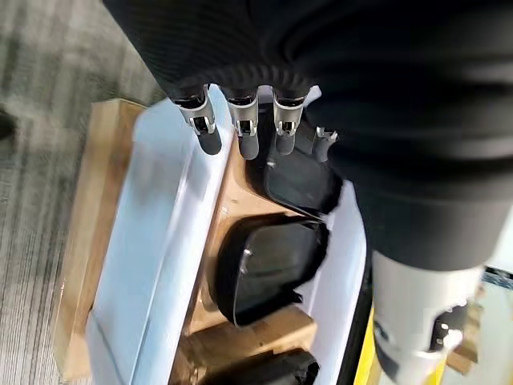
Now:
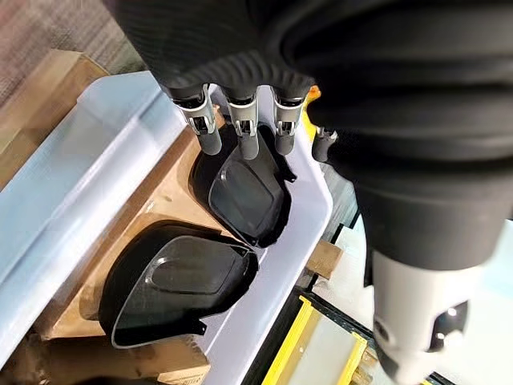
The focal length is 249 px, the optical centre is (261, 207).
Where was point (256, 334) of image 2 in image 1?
[347, 290]
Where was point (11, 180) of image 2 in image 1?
[114, 223]
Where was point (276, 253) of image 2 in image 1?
[342, 216]
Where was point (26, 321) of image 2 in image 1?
[180, 325]
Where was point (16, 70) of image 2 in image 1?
[76, 132]
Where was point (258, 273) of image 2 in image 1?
[331, 238]
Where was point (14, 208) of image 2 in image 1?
[127, 244]
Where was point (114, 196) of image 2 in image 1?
[204, 218]
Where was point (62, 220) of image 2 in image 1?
[177, 248]
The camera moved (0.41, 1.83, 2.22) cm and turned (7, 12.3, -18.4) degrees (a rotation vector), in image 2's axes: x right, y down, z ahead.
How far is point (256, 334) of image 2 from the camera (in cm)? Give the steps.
In image 1: (347, 290)
Lens distortion: small
Corrected for the turn = (347, 290) rotated by (-7, -12.3, 18.4) degrees = (259, 336)
Disparity in x = 259 - 256 = 3 px, too small to triangulate
Depth: about 46.1 cm
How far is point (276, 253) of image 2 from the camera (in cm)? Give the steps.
In image 1: (342, 216)
Lens distortion: small
Corrected for the turn = (342, 216) rotated by (-7, -12.3, 18.4) degrees = (276, 262)
Disparity in y = 262 - 253 = 9 px, too small to triangulate
Depth: about 52.4 cm
